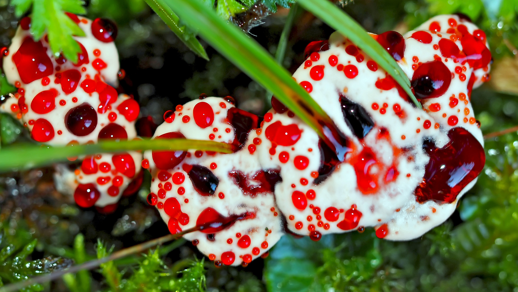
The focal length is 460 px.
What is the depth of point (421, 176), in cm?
6.2
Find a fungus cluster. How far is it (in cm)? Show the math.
Position in the image: (278, 148)
Edges: (5, 108), (480, 144)
Size in the image = √((480 − 5)² + (144 − 108)²) = 476 px
True size ≈ 6.7 cm
Depth = focal length × true size ÷ size in the image = 460 × 6.7 ÷ 476 = 6.5 cm
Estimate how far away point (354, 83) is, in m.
0.061
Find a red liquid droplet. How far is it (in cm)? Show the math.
Position in the image: (450, 166)
Edges: (421, 203), (473, 136)
Size in the image = √((473 − 421)² + (203 − 136)²) = 85 px
True size ≈ 1.1 cm
Depth = focal length × true size ÷ size in the image = 460 × 1.1 ÷ 85 = 6.0 cm
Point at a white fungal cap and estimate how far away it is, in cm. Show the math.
Position in the image: (75, 107)
Edges: (28, 19), (118, 199)
Size in the image = √((118 − 28)² + (199 − 19)²) = 201 px
True size ≈ 3.0 cm
Depth = focal length × true size ÷ size in the image = 460 × 3.0 ÷ 201 = 6.9 cm
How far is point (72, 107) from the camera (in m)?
0.067
